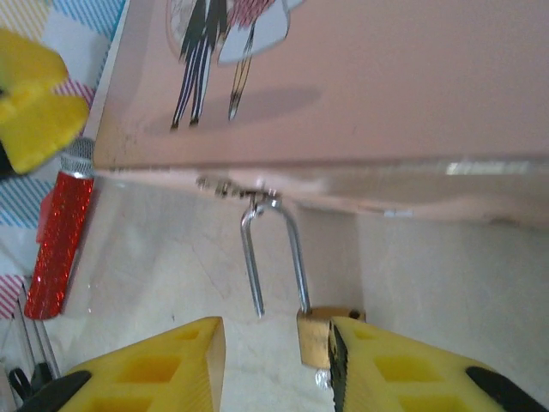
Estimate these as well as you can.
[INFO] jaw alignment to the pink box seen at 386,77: Right by 2.5 cm, up by 6.5 cm.
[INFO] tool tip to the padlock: 5.9 cm.
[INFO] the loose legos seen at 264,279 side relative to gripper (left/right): Not in view.
